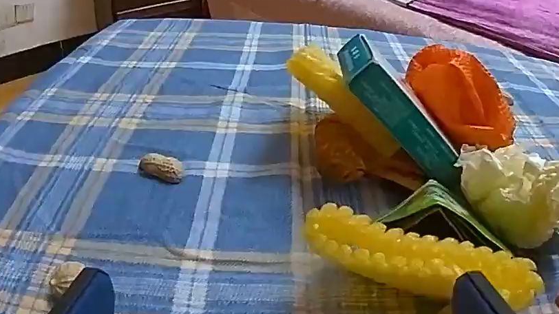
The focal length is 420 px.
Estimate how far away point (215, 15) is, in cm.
164.0
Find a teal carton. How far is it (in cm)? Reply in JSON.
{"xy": [384, 93], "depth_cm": 19.9}
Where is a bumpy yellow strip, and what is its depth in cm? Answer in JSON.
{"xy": [422, 264], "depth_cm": 13.3}
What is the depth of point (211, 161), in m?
0.241
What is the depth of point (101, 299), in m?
0.099
